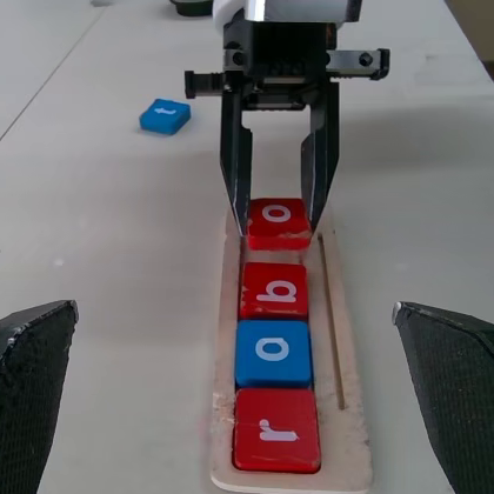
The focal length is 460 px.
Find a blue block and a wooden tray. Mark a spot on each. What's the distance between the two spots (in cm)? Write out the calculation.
Blue block: pixel (164, 117), depth ~ 34.5 cm
Wooden tray: pixel (344, 352), depth ~ 20.0 cm
Offset in the image plane ~ 18.0 cm
Depth offset = 34.5 - 20.0 = 14.5 cm
Distance = sqrt(offset in the image plane**2 + depth offset**2) = sqrt(18.0**2 + 14.5**2) = 23.1 cm
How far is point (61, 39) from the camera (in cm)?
50.0
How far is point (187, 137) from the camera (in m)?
0.341
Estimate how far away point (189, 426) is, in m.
0.187
